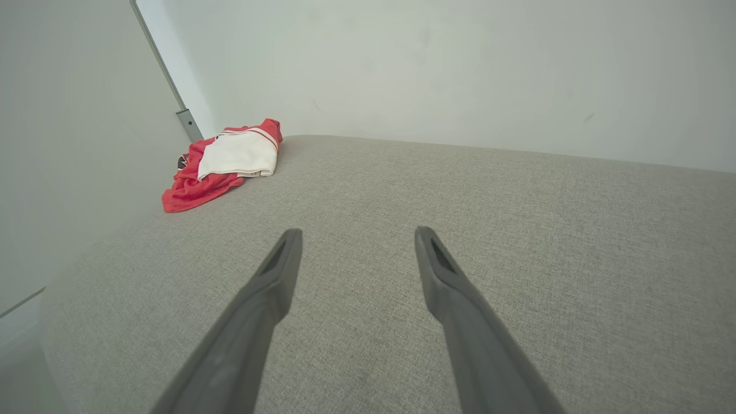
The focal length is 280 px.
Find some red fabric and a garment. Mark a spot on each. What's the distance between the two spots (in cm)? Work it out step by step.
Red fabric: at (190, 193), depth ~ 39.3 cm
Garment: at (241, 154), depth ~ 43.5 cm
Gap across the image ~ 8.6 cm
Depth gap = 43.5 - 39.3 = 4.2 cm
Total distance = sqrt(gap across the image**2 + depth gap**2) = sqrt(8.6**2 + 4.2**2) = 9.6 cm
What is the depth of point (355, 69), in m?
0.62
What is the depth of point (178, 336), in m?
0.23
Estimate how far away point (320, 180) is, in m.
0.37
